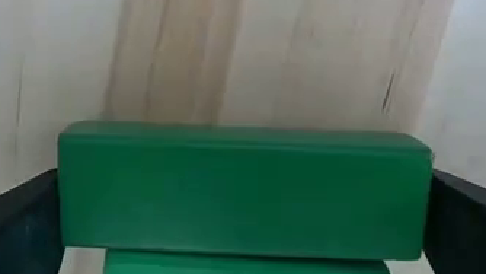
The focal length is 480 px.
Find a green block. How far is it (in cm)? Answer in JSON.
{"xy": [170, 188], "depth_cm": 8.3}
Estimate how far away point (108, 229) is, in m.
0.085
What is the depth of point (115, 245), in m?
0.086
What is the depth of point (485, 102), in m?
0.090
